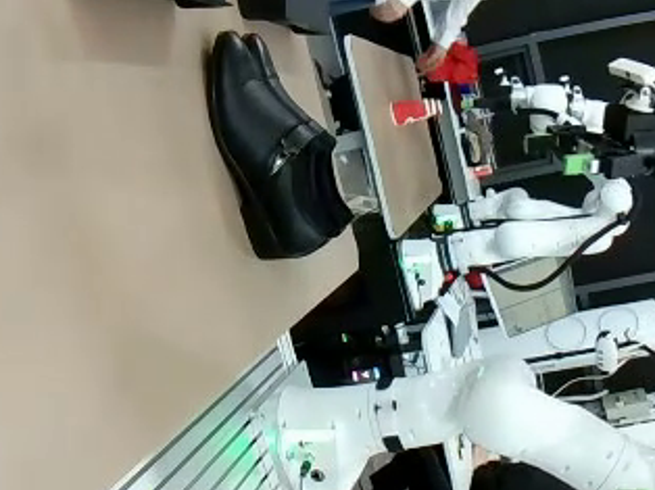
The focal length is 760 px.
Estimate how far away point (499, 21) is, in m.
4.323
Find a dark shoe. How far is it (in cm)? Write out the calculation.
Position in the image: (274, 151)
Opposite edges: (239, 36), (312, 251)
Size in the image = √((312 − 239)² + (251 − 36)²) = 227 px
Physical size ≈ 26.2 cm
Depth = focal length × physical size / size in the image = 760 × 26.2 / 227 = 87.7 cm
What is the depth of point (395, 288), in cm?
213.5
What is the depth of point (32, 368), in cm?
45.4
